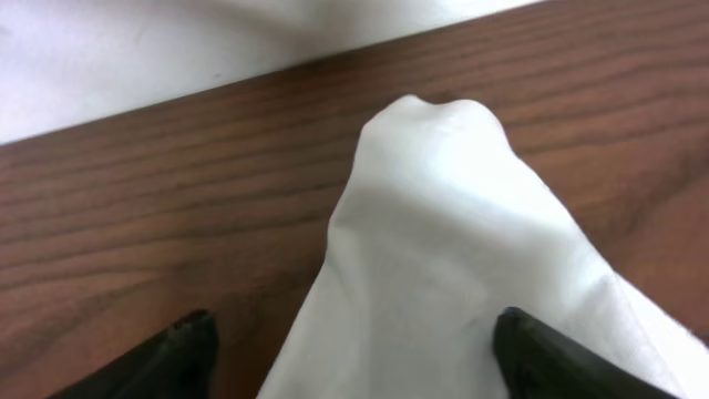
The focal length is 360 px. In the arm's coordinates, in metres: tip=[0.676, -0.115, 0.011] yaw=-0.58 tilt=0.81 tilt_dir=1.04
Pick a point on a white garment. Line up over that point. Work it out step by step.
White garment: at (459, 244)
Spot straight below the gripper: (354, 327)
Error right in the image ≈ 0.030 m
Error up in the image ≈ 0.023 m
Image right, in the arm's axes = (cos(yaw), sin(yaw)) = (cos(-0.58), sin(-0.58)) = (0.836, -0.548)
Image up, in the arm's axes = (-sin(yaw), cos(yaw)) = (0.548, 0.836)
Move = error right × image right + error up × image up = 0.030 × (0.836, -0.548) + 0.023 × (0.548, 0.836) = (0.038, 0.003) m
Target = tip + move = (0.676, -0.115) + (0.038, 0.003) = (0.714, -0.112) m
Length of the move = √(0.038² + 0.003²) = 0.038 m
Lined up before moving (within 0.02 m)? 0.038 ≥ 0.02, so no
